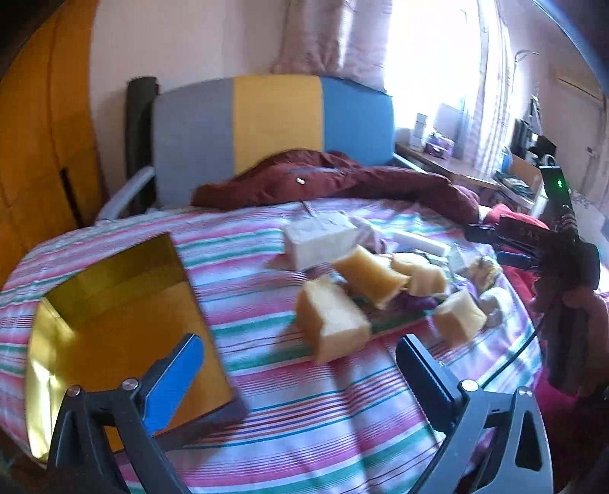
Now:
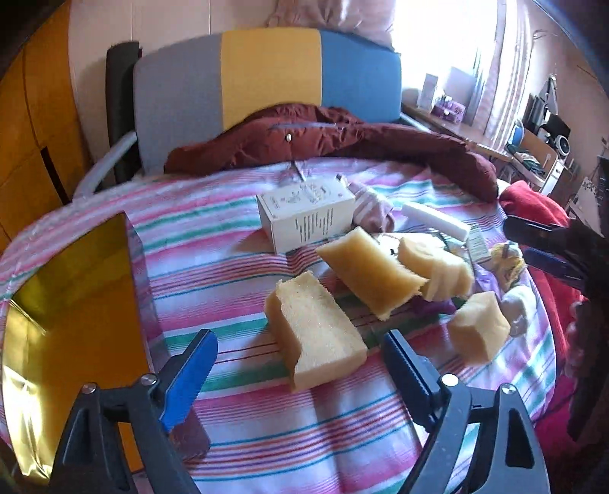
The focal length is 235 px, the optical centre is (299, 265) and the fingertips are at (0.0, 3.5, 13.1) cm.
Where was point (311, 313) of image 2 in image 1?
[328, 301]
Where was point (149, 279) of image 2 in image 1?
[192, 287]
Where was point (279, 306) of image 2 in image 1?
[306, 296]
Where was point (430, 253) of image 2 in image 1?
[411, 262]
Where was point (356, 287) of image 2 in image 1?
[359, 286]
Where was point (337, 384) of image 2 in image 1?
[350, 359]
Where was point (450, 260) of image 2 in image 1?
[428, 265]
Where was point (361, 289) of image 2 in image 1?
[363, 287]
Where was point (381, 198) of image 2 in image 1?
[375, 228]
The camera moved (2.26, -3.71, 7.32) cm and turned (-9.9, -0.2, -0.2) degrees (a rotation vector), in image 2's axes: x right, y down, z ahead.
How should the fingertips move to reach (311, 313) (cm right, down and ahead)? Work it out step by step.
Match in image 1: (328, 301)
Lens distortion: small
Without the rotation = (328, 301) rotated by (9.9, 0.2, 0.2) degrees = (328, 260)
Disparity in y = 260 − 313 = -53 px
Pixels from centre = 260 − 265 = -5 px
Depth = (focal length × move down − pixels from centre × move ahead) / disparity = (235 × (-3.71) − (-5) × 7.32) / (-53) = (-871.85 − (-36.6)) / (-53) = -835.25 / (-53) = 15.8 cm
Right of the camera = (x − centre x) × depth / focal length = (311 − 299) × 15.8 / 235 = 0.8 cm
Down from the camera = (y − centre y) × depth / focal length = (313 − 265) × 15.8 / 235 = 3.2 cm
Offset = (right, down, depth) − fingertips = (0.8, 3.2, 15.8) − (0.0, 3.5, 13.1) = (0.8, -0.3, 2.7) cm
Between the fingers? no
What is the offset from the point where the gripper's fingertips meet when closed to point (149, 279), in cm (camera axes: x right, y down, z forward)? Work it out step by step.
Match in image 1: (192, 287)
Lens distortion: too large to triangulate
Depth ≈ 22.6 cm
Right of the camera ≈ -17.0 cm
Down from the camera ≈ 1.6 cm
Offset = (right, down, depth) − fingertips = (-17.0, 1.6, 22.6) − (0.0, 3.5, 13.1) = (-17.0, -1.9, 9.5) cm
Between the fingers? no
